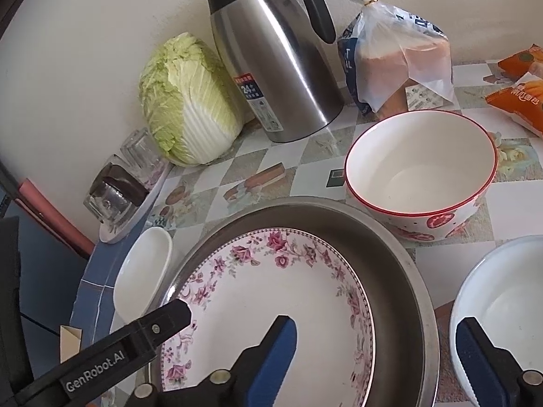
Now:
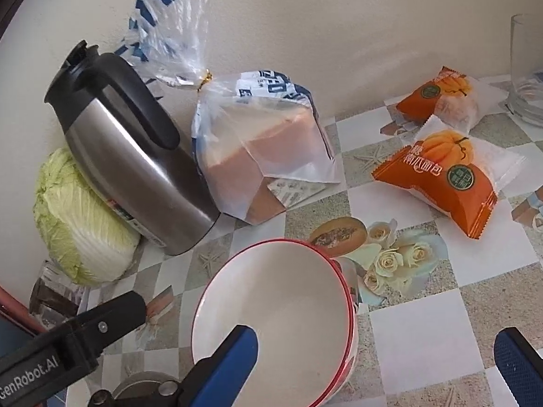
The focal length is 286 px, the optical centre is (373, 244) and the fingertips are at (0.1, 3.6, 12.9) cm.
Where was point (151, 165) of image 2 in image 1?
[290, 58]
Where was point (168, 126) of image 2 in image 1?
[330, 25]
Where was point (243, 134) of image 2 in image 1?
[401, 43]
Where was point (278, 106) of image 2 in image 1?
[426, 34]
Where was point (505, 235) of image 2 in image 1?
out of view
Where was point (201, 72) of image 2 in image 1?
out of view
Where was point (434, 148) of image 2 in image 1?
[533, 88]
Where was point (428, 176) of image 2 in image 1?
[528, 104]
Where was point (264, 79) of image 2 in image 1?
[412, 15]
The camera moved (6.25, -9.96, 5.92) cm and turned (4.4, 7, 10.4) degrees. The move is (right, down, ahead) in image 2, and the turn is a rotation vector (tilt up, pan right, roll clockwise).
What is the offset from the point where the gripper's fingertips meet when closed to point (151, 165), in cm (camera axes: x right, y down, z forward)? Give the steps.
Same point in image 1: (290, 58)
Lens distortion: too large to triangulate
Depth ≈ 21.5 cm
Right of the camera ≈ -22.4 cm
Down from the camera ≈ -7.9 cm
Offset = (right, down, depth) - fingertips = (-22.4, -7.9, 21.5) - (0.1, 3.6, 12.9) = (-22.5, -11.5, 8.6) cm
Between the fingers? no
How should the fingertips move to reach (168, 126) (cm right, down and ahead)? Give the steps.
Same point in image 1: (330, 25)
Lens distortion: too large to triangulate
Depth ≈ 18.5 cm
Right of the camera ≈ -17.7 cm
Down from the camera ≈ -10.2 cm
Offset = (right, down, depth) - fingertips = (-17.7, -10.2, 18.5) - (0.1, 3.6, 12.9) = (-17.8, -13.8, 5.6) cm
Between the fingers? no
